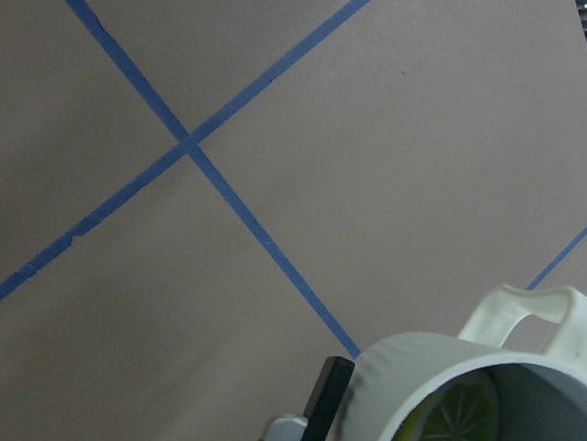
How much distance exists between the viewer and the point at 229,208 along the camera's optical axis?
44.2 cm

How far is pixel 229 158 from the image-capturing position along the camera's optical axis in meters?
0.430

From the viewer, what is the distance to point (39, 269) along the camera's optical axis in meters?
0.391

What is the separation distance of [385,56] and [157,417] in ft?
1.173

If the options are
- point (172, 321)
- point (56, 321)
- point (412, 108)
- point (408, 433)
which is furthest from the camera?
point (412, 108)

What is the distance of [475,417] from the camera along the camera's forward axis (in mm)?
258

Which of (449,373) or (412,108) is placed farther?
(412,108)

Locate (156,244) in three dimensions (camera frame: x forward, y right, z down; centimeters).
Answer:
(42.4, -10.3, 1.8)

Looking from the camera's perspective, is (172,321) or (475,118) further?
(475,118)

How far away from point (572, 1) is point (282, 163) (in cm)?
35.4

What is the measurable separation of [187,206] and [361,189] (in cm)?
15.9

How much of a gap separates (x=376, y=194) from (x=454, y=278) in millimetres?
151

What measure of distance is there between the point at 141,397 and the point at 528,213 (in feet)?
1.440

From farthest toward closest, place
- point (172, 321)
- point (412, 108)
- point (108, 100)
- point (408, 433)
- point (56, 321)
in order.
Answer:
1. point (412, 108)
2. point (172, 321)
3. point (56, 321)
4. point (108, 100)
5. point (408, 433)

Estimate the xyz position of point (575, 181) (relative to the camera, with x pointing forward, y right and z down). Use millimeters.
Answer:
(627, 329, -46)

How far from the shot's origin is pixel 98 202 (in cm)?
39.6

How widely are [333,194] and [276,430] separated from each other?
287mm

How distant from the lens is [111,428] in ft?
1.475

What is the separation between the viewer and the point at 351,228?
50.1 centimetres

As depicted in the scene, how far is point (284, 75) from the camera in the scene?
16.96 inches

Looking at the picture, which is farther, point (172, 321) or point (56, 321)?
point (172, 321)

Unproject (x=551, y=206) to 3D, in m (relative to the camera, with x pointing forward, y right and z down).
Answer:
(0.620, 0.297, -0.016)

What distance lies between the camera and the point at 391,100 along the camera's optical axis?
1.578 ft
